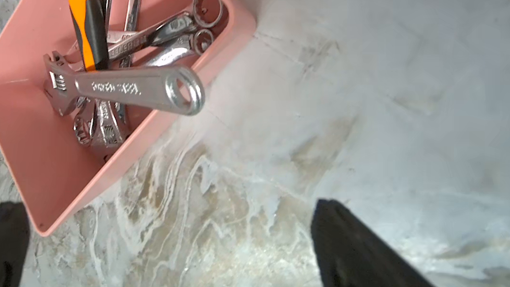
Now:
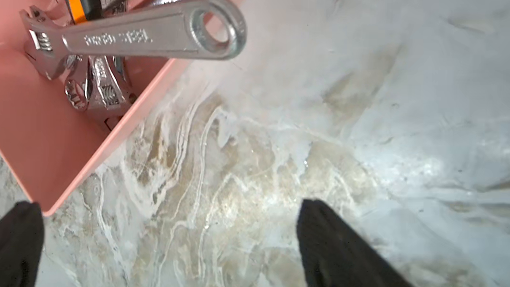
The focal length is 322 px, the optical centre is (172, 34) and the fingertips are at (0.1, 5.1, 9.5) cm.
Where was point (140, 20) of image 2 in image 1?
[133, 76]
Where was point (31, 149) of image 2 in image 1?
[39, 175]
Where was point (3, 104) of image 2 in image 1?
[20, 132]
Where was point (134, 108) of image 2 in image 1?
[123, 147]
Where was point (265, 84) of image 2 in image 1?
[242, 139]
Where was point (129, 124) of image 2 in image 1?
[121, 162]
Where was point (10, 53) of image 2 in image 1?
[32, 89]
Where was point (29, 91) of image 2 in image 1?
[43, 123]
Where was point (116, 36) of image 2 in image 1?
[115, 86]
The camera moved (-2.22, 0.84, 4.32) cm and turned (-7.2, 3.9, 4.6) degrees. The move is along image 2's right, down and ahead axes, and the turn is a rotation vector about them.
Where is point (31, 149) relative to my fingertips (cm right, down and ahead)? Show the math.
Same point in image 1: (39, 175)
Lens distortion: small
Corrected for the turn = (39, 175) rotated by (7.2, -3.9, -4.6) degrees = (30, 143)
Shift in y = 143 - 149 = -6 px, too small to triangulate
Estimated depth: about 24.3 cm
Right of the camera: about -10.6 cm
Down from the camera: about 8.1 cm
Offset = (right, down, depth) - fingertips = (-10.6, 8.1, 24.3) - (0.1, 5.1, 9.5) = (-10.7, 3.0, 14.8) cm
Between the fingers? no
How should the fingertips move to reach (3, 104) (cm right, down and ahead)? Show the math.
Same point in image 1: (20, 132)
Lens distortion: small
Corrected for the turn = (20, 132) rotated by (7.2, -3.9, -4.6) degrees = (5, 104)
Shift in x = 5 - 3 = 2 px, too small to triangulate
Estimated depth: about 25.8 cm
Right of the camera: about -13.6 cm
Down from the camera: about 5.2 cm
Offset = (right, down, depth) - fingertips = (-13.6, 5.2, 25.8) - (0.1, 5.1, 9.5) = (-13.7, 0.1, 16.3) cm
Between the fingers? no
